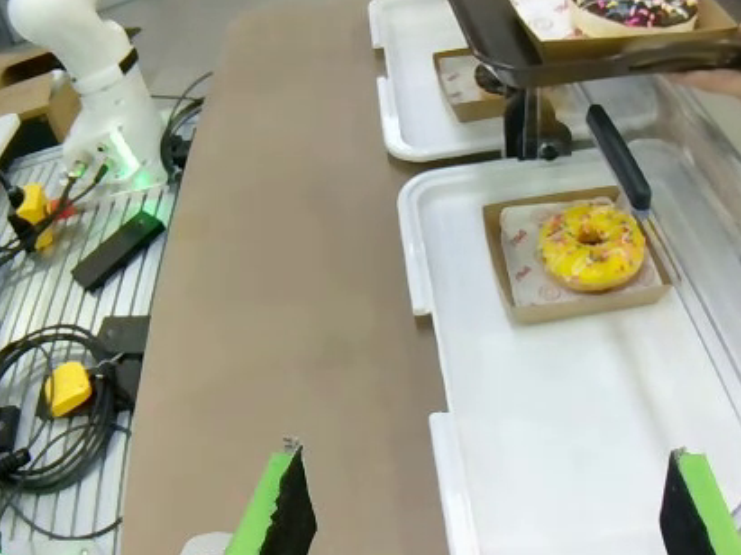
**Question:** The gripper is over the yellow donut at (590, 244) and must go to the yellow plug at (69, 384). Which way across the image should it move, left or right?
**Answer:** left

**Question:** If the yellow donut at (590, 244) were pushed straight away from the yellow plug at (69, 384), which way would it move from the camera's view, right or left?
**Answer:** right

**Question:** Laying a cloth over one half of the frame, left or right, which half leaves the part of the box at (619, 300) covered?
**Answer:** right

